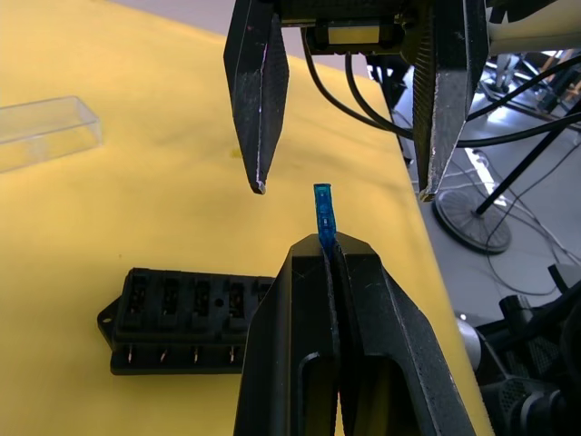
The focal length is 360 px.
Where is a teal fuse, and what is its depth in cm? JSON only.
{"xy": [322, 215], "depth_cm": 9.5}
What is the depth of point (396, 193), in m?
0.323
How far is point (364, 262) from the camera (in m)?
0.075
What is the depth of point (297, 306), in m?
0.064
